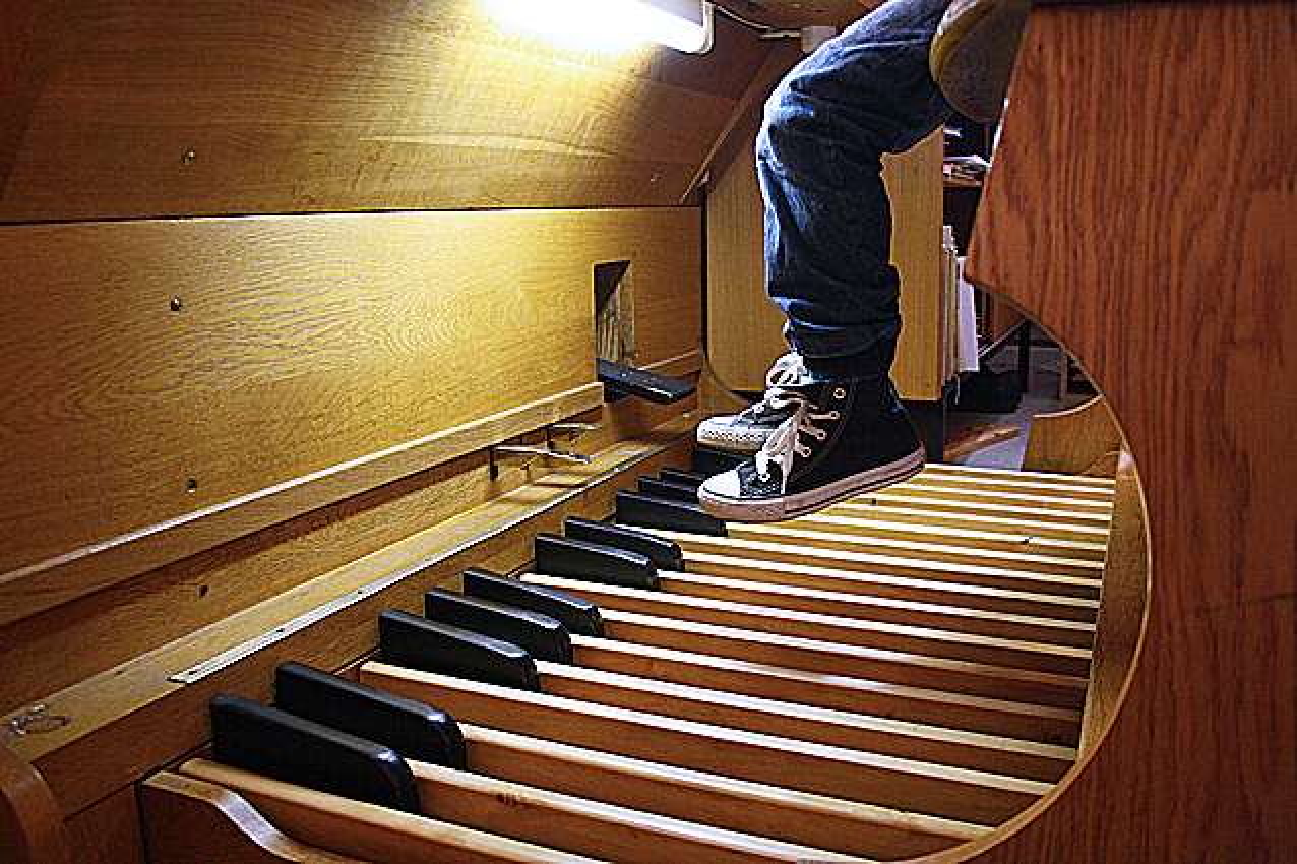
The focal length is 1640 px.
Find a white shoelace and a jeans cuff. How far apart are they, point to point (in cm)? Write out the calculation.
White shoelace: pixel (791, 440), depth ≈ 189.3 cm
Jeans cuff: pixel (856, 362), depth ≈ 188.7 cm
Offset across the image ≈ 11.6 cm
Depth offset = 189.3 − 188.7 = 0.6 cm
Total distance = √(offset across the image² + depth offset²) = √(11.6² + 0.6²) = 11.6 cm
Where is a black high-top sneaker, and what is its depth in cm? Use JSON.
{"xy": [822, 454], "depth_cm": 189.0}
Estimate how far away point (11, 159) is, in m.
1.582
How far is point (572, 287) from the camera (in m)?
2.570
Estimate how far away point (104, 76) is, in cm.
159.4
